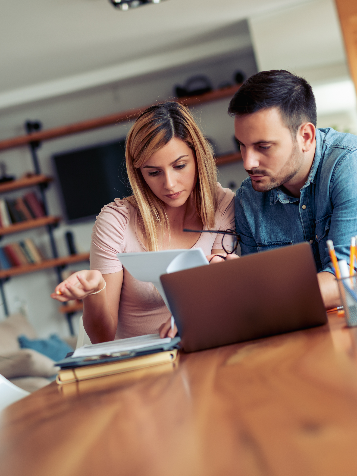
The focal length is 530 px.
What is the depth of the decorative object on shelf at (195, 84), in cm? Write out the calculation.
Edges: (174, 91), (210, 82)
Real size across the line of sight ≈ 34.5 cm
Apparent size = √((210 - 174)² + (91 - 82)²) = 37 px
Distance = focal length × real size / apparent size = 530 × 34.5 / 37 = 494.2 cm
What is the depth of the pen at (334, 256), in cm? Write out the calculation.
Edges: (328, 239), (338, 278)
Real size across the line of sight ≈ 7.2 cm
Apparent size = √((338 - 328)² + (278 - 239)²) = 40 px
Distance = focal length × real size / apparent size = 530 × 7.2 / 40 = 95.4 cm
